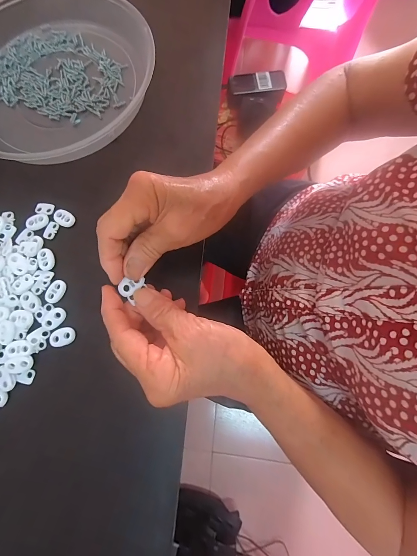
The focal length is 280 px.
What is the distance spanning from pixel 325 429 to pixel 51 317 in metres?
0.245

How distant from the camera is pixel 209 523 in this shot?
0.889 metres

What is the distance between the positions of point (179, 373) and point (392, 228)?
0.611ft

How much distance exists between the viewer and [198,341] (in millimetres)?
193

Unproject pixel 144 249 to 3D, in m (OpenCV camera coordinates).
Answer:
(-0.050, -0.024, 0.214)

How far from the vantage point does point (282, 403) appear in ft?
0.721

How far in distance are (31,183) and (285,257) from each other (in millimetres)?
292

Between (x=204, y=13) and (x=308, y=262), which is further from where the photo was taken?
(x=204, y=13)

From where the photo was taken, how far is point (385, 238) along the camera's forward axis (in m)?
0.221

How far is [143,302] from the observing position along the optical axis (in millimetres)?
219

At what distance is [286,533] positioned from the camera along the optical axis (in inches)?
38.31

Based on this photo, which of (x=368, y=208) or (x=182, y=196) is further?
(x=368, y=208)

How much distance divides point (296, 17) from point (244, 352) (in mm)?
896

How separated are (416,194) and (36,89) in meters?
0.400

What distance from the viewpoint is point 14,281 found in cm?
25.7

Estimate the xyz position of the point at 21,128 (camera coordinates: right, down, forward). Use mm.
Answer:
(-218, -174, 291)

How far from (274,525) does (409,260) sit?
1.061m

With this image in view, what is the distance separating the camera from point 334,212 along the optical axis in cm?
30.4

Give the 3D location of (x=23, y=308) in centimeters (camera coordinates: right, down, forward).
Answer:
(-17.4, 2.6, 25.6)

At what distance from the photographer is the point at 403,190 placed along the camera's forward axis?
220 mm

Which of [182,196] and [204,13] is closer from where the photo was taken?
[182,196]

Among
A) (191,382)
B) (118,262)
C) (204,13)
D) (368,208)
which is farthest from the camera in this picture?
(204,13)

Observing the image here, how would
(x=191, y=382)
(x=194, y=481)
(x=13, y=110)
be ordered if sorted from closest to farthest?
(x=191, y=382), (x=13, y=110), (x=194, y=481)
